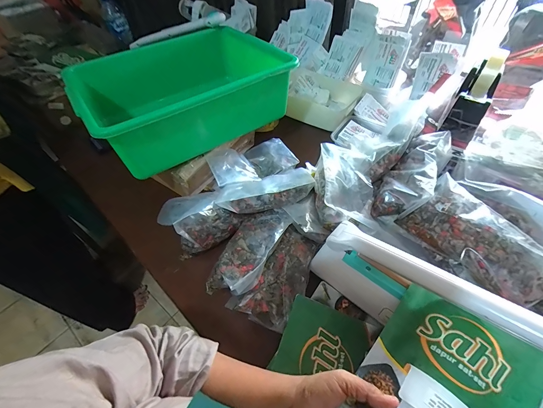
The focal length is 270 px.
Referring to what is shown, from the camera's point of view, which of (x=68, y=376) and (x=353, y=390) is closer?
(x=68, y=376)

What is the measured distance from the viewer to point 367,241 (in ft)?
1.211

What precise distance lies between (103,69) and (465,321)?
2.401 ft

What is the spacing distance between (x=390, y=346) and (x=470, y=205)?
236 millimetres

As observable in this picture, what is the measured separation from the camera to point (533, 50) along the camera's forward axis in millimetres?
1931

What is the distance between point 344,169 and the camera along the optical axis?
0.488 metres

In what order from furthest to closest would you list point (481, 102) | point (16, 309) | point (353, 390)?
point (16, 309), point (481, 102), point (353, 390)

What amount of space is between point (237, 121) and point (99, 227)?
855 mm

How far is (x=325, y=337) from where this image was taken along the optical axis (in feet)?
1.292

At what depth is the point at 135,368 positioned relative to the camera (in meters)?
0.287

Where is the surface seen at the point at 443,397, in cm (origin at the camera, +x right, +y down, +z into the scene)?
(16.7, 18.8, 26.5)

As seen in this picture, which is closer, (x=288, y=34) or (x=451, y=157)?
(x=451, y=157)

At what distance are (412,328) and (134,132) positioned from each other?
46.2cm

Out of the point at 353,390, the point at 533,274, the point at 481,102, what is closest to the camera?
the point at 353,390

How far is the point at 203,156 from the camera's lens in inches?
21.41

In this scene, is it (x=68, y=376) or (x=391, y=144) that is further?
(x=391, y=144)

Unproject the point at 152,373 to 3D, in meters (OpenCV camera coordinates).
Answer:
(-0.132, 0.187, 0.301)

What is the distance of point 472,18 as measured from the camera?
2.068 metres

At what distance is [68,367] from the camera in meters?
0.225

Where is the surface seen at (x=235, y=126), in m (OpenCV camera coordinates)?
(-0.080, -0.173, 0.606)

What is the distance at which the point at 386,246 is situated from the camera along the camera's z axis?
363mm

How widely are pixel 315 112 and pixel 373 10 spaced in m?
0.315

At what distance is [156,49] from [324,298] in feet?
2.059
